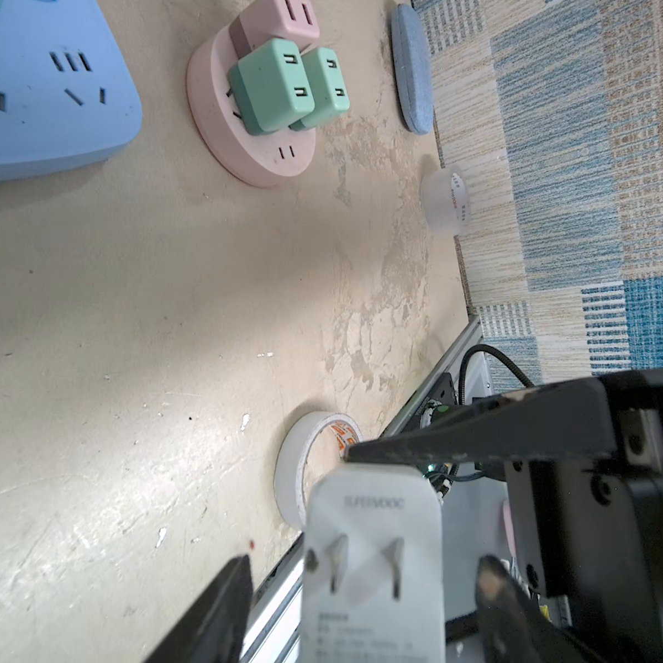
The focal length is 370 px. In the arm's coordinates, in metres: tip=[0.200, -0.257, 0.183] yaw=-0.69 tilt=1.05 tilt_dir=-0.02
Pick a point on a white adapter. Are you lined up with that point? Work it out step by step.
White adapter: at (373, 609)
Spot straight below the gripper: (362, 534)
Error right in the picture ~ -0.009 m (as if seen from straight overhead; perspective puts the point's pixel right of the landing spot)
Error up in the picture ~ -0.009 m
Picture right, in the arm's axes = (cos(yaw), sin(yaw)) = (cos(-0.69), sin(-0.69)) = (0.771, -0.637)
Picture up, in the arm's axes = (-sin(yaw), cos(yaw)) = (0.637, 0.771)
Move = error right * picture right + error up * picture up = -0.009 * (0.771, -0.637) + (-0.009) * (0.637, 0.771) = (-0.013, -0.001) m
Goal = tip + move = (0.200, -0.257) + (-0.013, -0.001) = (0.187, -0.258) m
Distance to move = sqrt((-0.013)**2 + (-0.001)**2) = 0.013 m
Lined up (within 0.02 m)? 0.013 < 0.02, so yes
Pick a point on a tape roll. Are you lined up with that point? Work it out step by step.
Tape roll: at (295, 447)
Spot straight below the gripper: (362, 534)
Error right in the picture ~ 0.133 m (as if seen from straight overhead; perspective puts the point's pixel left of the landing spot)
Error up in the picture ~ -0.021 m (as if seen from straight overhead; perspective puts the point's pixel above the landing spot)
Picture right, in the arm's axes = (cos(yaw), sin(yaw)) = (cos(-0.69), sin(-0.69)) = (0.771, -0.637)
Picture up, in the arm's axes = (-sin(yaw), cos(yaw)) = (0.637, 0.771)
Move = error right * picture right + error up * picture up = 0.133 * (0.771, -0.637) + (-0.021) * (0.637, 0.771) = (0.089, -0.101) m
Goal = tip + move = (0.200, -0.257) + (0.089, -0.101) = (0.289, -0.358) m
Distance to move = sqrt(0.089**2 + (-0.101)**2) = 0.135 m
Lined up (within 0.02 m)? 0.135 >= 0.02, so no
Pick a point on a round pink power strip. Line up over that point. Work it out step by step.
Round pink power strip: at (262, 159)
Spot straight below the gripper: (362, 534)
Error right in the picture ~ 0.086 m (as if seen from straight overhead; perspective puts the point's pixel left of the landing spot)
Error up in the picture ~ 0.177 m
Picture right, in the arm's axes = (cos(yaw), sin(yaw)) = (cos(-0.69), sin(-0.69)) = (0.771, -0.637)
Picture up, in the arm's axes = (-sin(yaw), cos(yaw)) = (0.637, 0.771)
Move = error right * picture right + error up * picture up = 0.086 * (0.771, -0.637) + 0.177 * (0.637, 0.771) = (0.179, 0.082) m
Goal = tip + move = (0.200, -0.257) + (0.179, 0.082) = (0.379, -0.175) m
Distance to move = sqrt(0.179**2 + 0.082**2) = 0.197 m
Already lined up (within 0.02 m)? 0.197 >= 0.02, so no
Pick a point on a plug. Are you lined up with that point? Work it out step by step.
Plug: at (251, 31)
Spot straight below the gripper: (362, 534)
Error right in the picture ~ 0.059 m (as if seen from straight overhead; perspective puts the point's pixel left of the landing spot)
Error up in the picture ~ 0.242 m
Picture right, in the arm's axes = (cos(yaw), sin(yaw)) = (cos(-0.69), sin(-0.69)) = (0.771, -0.637)
Picture up, in the arm's axes = (-sin(yaw), cos(yaw)) = (0.637, 0.771)
Move = error right * picture right + error up * picture up = 0.059 * (0.771, -0.637) + 0.242 * (0.637, 0.771) = (0.200, 0.149) m
Goal = tip + move = (0.200, -0.257) + (0.200, 0.149) = (0.400, -0.108) m
Distance to move = sqrt(0.200**2 + 0.149**2) = 0.249 m
Lined up (within 0.02 m)? 0.249 >= 0.02, so no
